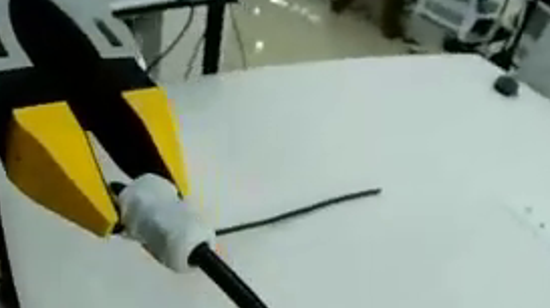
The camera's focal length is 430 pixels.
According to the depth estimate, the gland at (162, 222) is 10.9 cm from the camera.
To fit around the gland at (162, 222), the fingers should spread 1.7 cm.
